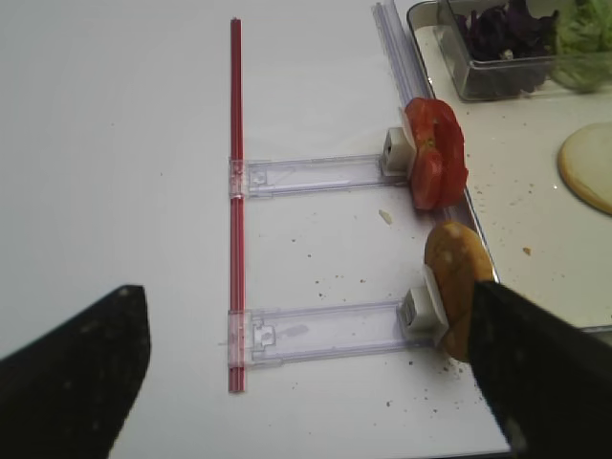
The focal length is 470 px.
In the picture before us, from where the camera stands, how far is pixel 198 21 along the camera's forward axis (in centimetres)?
53.0

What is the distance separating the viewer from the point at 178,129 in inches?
17.38

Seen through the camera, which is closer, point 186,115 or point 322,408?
point 322,408

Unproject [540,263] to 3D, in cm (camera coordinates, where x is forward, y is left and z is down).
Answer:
(35.8, -17.7, 4.2)

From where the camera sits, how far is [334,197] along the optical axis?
39.7cm

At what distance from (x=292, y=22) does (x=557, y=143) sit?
30.2 centimetres

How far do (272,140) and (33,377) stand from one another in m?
0.370

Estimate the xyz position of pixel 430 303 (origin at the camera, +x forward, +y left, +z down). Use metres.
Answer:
(0.295, -0.078, 0.060)

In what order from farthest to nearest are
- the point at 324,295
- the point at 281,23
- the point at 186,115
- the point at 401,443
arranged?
the point at 281,23 > the point at 186,115 > the point at 324,295 > the point at 401,443

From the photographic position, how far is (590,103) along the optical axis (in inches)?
17.64

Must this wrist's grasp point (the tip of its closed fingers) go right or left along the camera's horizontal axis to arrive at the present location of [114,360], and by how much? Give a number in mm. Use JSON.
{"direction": "left", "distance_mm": 37}

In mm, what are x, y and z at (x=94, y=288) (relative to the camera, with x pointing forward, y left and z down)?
(355, 160, 61)

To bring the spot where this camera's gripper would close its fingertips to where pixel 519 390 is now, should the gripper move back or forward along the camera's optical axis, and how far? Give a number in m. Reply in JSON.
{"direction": "back", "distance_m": 0.038}

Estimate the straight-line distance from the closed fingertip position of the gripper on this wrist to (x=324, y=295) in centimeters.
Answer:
23.2

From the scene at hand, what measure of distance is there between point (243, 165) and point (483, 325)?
0.337 meters

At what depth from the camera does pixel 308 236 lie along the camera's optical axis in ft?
1.237

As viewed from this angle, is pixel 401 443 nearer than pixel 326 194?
Yes

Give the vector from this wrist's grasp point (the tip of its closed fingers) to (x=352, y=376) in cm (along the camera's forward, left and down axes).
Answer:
(19.7, -2.9, 8.6)

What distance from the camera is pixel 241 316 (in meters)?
0.341

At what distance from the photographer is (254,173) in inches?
16.22

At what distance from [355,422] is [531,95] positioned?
0.345 metres

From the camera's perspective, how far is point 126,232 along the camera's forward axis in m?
0.381

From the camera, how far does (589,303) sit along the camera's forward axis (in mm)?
340

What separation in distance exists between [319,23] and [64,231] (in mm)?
339

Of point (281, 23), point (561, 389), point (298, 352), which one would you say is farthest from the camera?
point (281, 23)

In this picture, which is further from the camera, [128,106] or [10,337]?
[128,106]

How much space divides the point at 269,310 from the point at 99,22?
39.8cm
